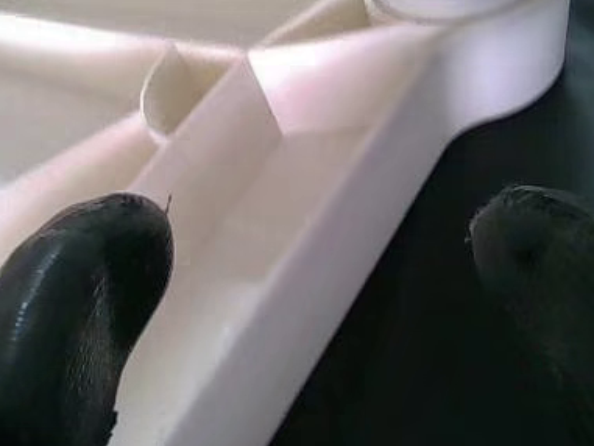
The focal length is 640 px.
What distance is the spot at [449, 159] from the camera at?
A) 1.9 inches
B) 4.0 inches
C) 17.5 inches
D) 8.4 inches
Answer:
D
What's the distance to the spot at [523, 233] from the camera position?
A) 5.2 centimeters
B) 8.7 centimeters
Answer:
B
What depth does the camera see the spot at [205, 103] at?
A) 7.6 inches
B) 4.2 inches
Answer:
A
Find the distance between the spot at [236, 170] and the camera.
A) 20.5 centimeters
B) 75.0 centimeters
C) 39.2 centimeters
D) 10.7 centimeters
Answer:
A
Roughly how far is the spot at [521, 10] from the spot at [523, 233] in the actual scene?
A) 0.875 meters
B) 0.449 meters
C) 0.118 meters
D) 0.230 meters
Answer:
C
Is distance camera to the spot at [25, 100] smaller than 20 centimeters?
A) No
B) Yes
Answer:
A
